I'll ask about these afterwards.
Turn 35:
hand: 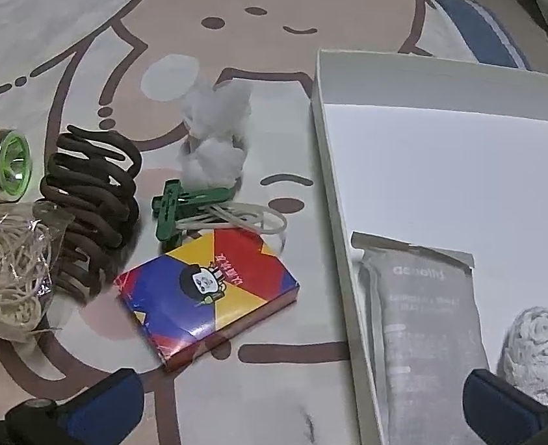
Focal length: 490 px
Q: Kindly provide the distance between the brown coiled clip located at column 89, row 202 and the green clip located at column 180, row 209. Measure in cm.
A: About 6.1 centimetres apart.
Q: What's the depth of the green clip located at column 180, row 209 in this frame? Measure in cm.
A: 30.3 centimetres, roughly.
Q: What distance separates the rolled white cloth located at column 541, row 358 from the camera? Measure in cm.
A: About 22.5 centimetres.
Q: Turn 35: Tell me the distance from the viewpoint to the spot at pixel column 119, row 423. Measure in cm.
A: Close to 11.6 centimetres.
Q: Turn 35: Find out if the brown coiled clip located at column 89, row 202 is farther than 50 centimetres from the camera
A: No
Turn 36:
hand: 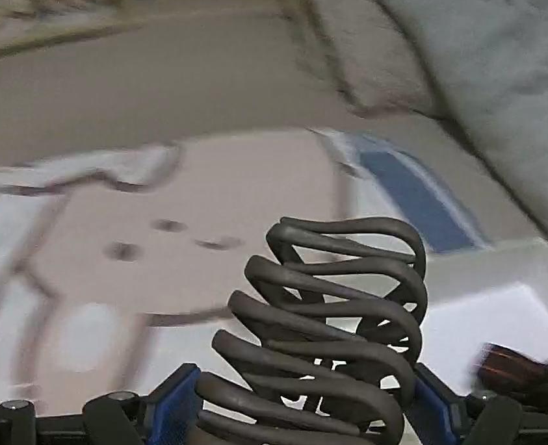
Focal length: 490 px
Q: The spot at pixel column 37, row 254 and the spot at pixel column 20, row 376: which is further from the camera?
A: The spot at pixel column 37, row 254.
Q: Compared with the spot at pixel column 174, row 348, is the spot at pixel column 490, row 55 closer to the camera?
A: No
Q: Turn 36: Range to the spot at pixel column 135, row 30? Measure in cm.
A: 92.7 centimetres.
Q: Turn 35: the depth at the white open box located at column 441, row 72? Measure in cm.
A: The white open box located at column 441, row 72 sits about 37.0 centimetres away.
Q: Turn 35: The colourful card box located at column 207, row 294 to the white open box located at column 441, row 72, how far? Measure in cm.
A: Looks like 26.1 centimetres.
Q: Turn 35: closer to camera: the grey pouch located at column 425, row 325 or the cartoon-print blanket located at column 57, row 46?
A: Pretty sure it's the grey pouch.
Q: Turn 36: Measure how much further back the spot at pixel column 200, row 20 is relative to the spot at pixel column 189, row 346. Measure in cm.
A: Close to 60.8 centimetres.
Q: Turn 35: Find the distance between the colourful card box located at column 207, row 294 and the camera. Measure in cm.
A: It's roughly 26.6 centimetres from the lens.
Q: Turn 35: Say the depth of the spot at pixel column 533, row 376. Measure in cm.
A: Around 22.2 centimetres.
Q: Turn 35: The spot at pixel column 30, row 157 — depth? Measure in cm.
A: It's about 32.2 centimetres away.
